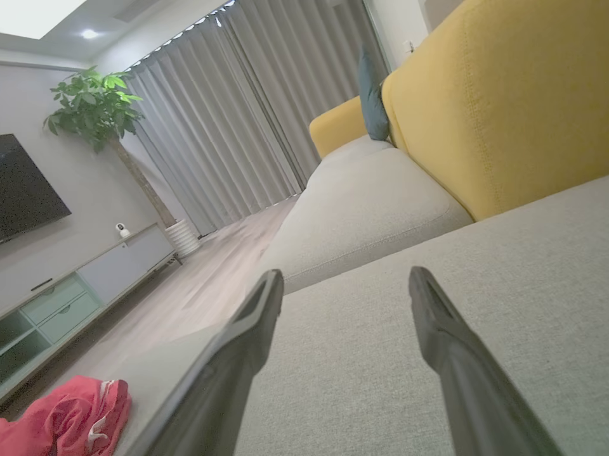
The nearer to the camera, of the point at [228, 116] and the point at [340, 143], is the point at [340, 143].
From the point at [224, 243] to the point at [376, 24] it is 2.61m.
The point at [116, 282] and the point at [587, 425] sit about 2.92m from each other.
